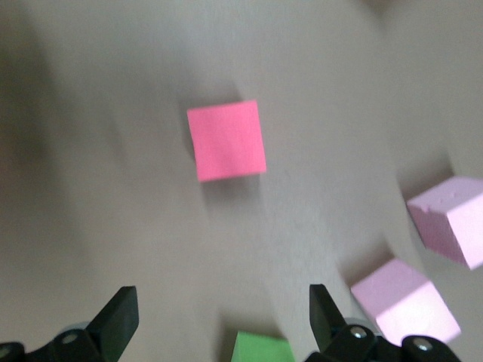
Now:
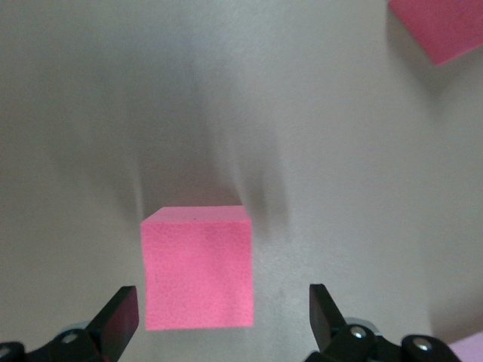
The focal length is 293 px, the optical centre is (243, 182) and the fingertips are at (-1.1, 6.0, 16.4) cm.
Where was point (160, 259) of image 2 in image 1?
[202, 134]
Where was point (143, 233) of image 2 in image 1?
[190, 118]
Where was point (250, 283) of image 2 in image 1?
[260, 142]
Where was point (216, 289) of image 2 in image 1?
[239, 150]
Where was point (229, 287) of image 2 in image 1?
[247, 146]
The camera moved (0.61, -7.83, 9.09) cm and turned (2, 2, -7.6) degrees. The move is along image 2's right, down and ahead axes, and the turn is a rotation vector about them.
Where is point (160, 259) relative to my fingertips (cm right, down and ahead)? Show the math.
In image 1: (202, 134)
Lens distortion: small
With the camera's turn undone = (202, 134) rotated by (-2, -2, 7.6) degrees = (198, 139)
Parallax in y = 139 - 259 = -120 px
Pixels from centre = 139 - 182 = -43 px
Depth = (focal length × move down - pixels from centre × move ahead) / parallax = (293 × (-7.83) - (-43) × 9.09) / (-120) = (-2294.19 - (-390.87)) / (-120) = -1903.32 / (-120) = 15.9 cm
Right of the camera = (x - centre x) × depth / focal length = (160 - 243) × 15.9 / 293 = -4.5 cm
Down from the camera = (y - centre y) × depth / focal length = (259 - 182) × 15.9 / 293 = 4.2 cm
From the fingertips = (right, down, depth) - fingertips = (-4.5, 4.2, 15.9) - (-1.1, 6.0, 16.4) = (-3.4, -1.8, -0.5) cm
Between the fingers? no
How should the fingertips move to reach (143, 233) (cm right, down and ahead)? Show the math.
In image 1: (190, 118)
Lens distortion: small
With the camera's turn undone = (190, 118) rotated by (-2, -2, 7.6) degrees = (188, 121)
Parallax in y = 121 - 233 = -112 px
Pixels from centre = 121 - 182 = -61 px
Depth = (focal length × move down - pixels from centre × move ahead) / parallax = (293 × (-7.83) - (-61) × 9.09) / (-112) = (-2294.19 - (-554.49)) / (-112) = -1739.7 / (-112) = 15.5 cm
Right of the camera = (x - centre x) × depth / focal length = (143 - 243) × 15.5 / 293 = -5.3 cm
Down from the camera = (y - centre y) × depth / focal length = (233 - 182) × 15.5 / 293 = 2.7 cm
From the fingertips = (right, down, depth) - fingertips = (-5.3, 2.7, 15.5) - (-1.1, 6.0, 16.4) = (-4.2, -3.3, -0.9) cm
Between the fingers? no
